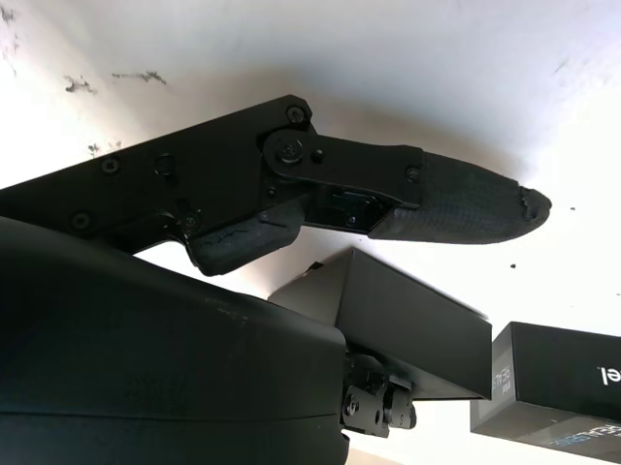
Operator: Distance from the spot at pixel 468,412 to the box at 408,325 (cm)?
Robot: 23.0 centimeters.
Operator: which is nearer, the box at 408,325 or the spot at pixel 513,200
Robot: The spot at pixel 513,200.
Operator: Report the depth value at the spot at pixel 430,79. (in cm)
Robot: 9.3 centimeters.
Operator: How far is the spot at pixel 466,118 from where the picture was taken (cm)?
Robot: 9.9 centimeters.
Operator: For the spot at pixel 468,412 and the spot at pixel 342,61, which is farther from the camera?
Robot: The spot at pixel 468,412.
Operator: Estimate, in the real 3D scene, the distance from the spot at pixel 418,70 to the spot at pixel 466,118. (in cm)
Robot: 1.9 centimeters.
